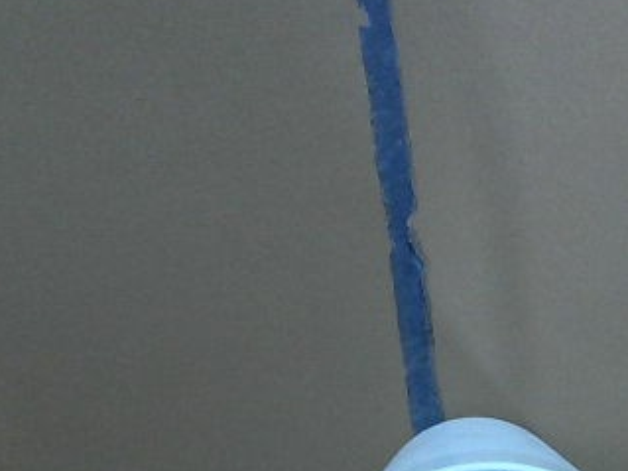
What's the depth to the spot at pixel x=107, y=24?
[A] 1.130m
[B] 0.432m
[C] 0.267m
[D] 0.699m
C
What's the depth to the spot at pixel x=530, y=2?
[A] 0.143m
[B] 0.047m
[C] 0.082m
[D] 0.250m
D
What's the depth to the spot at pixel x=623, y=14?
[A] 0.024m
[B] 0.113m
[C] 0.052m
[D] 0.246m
D
